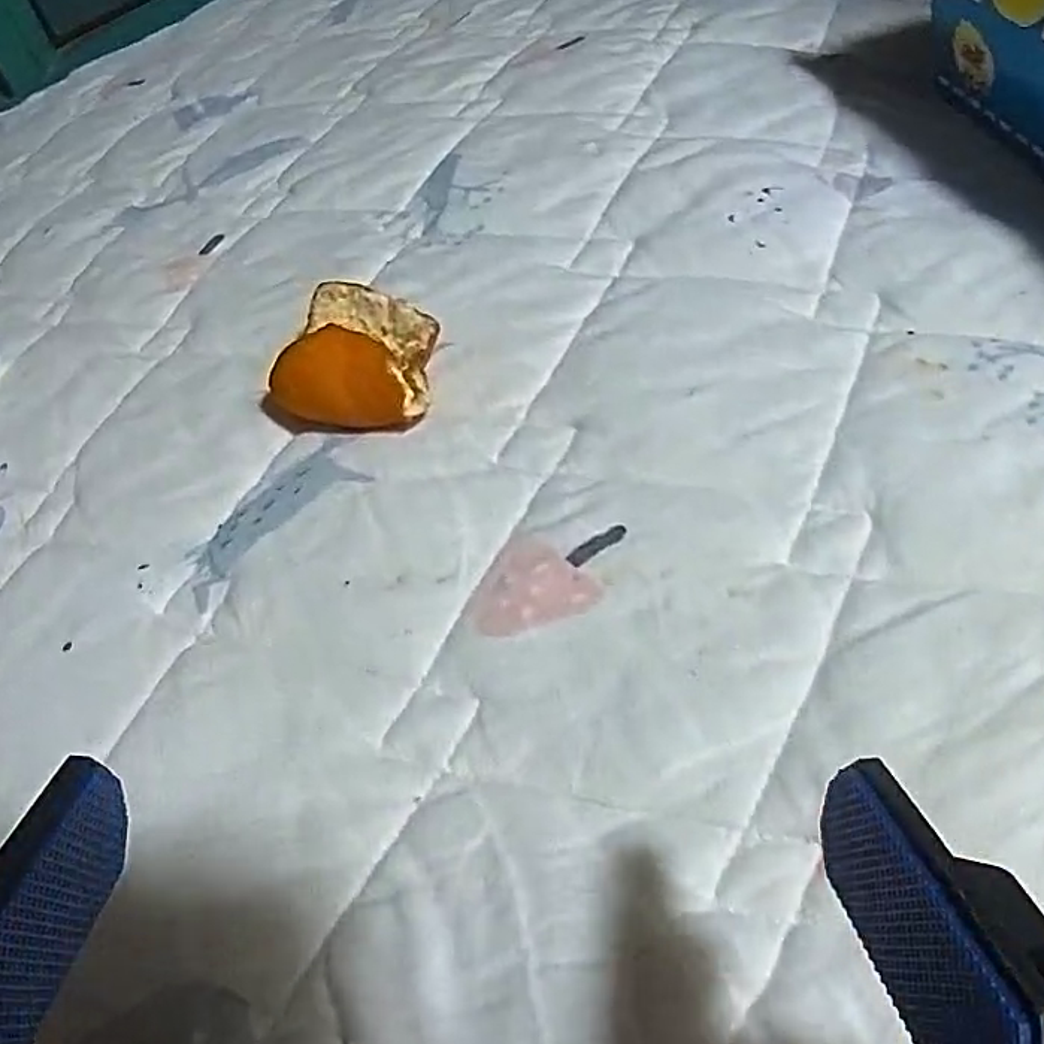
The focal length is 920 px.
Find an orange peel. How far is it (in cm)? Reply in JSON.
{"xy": [354, 368], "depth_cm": 24.2}
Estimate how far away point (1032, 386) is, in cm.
20.0
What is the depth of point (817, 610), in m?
0.184
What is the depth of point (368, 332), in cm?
25.3
